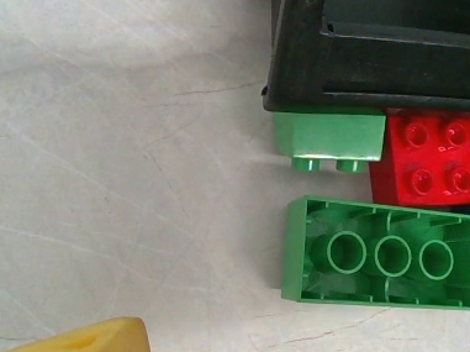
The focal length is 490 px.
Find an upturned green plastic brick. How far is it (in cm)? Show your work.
Pixel: (380, 257)
Edges: (381, 305), (386, 206)
Size in the image = sqrt((386 - 381)^2 + (305 - 206)^2) = 99 px
Actual size ≈ 3.2 cm
Distance = focal length * actual size / size in the image = 490 * 3.2 / 99 = 15.8 cm
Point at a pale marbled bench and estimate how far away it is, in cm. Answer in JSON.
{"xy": [80, 111], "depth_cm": 15.3}
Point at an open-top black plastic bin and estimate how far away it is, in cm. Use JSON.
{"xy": [439, 68], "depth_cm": 14.7}
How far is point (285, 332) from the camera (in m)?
0.160
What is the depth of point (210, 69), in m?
0.170
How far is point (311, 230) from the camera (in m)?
0.157
